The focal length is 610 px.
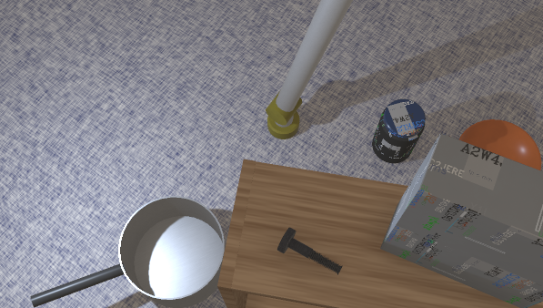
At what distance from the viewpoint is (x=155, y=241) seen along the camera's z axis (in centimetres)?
124.5

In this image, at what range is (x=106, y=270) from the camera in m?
1.107

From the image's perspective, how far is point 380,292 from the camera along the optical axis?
654 millimetres

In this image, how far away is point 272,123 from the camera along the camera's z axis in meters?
1.317

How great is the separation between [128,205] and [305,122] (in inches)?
16.78

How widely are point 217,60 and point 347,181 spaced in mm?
788

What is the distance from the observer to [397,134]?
119.2 cm

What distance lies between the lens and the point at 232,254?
2.198ft

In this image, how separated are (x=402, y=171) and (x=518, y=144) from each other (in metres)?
0.252

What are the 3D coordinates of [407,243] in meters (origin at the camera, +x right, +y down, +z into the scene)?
(0.139, 0.091, 0.619)

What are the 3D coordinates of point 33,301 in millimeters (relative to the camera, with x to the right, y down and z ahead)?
(-424, 261, 1058)

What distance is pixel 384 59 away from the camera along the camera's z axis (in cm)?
142.0

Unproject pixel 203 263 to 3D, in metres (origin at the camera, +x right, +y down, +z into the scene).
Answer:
(-0.139, 0.224, 1.227)

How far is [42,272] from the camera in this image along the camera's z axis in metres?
1.225

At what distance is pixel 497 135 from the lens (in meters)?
1.324

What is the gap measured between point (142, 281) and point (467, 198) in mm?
863
